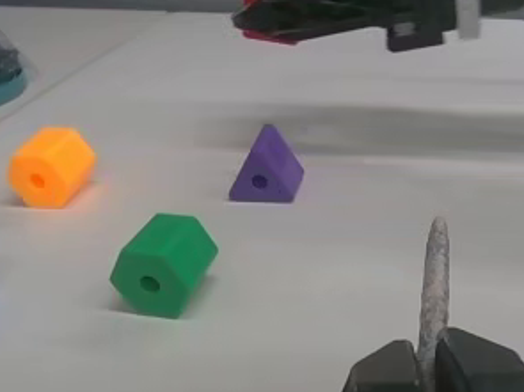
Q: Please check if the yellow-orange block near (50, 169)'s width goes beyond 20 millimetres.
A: yep
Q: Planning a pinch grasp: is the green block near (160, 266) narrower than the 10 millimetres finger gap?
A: nope
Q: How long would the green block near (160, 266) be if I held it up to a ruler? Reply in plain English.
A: The maximum extent of the green block near (160, 266) is roughly 40 millimetres.
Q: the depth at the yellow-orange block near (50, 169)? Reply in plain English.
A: The yellow-orange block near (50, 169) is at a depth of 319 millimetres.
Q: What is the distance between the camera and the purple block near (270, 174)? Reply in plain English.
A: The camera's distance to the purple block near (270, 174) comes out to 323 millimetres.
